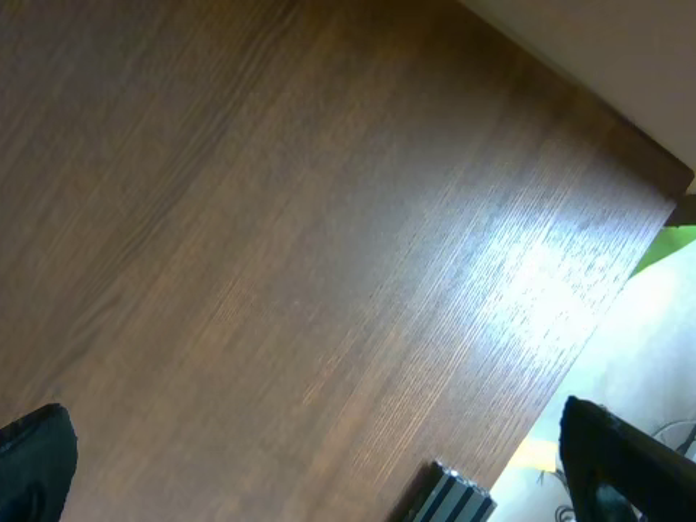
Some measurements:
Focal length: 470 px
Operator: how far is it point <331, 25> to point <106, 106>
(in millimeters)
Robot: 205 millimeters
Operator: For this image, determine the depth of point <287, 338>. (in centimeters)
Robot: 41.6 centimeters
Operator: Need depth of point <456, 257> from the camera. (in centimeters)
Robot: 44.1 centimeters
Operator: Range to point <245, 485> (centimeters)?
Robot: 41.6 centimeters
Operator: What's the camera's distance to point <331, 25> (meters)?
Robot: 0.407 meters
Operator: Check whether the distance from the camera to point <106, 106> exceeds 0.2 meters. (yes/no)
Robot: yes
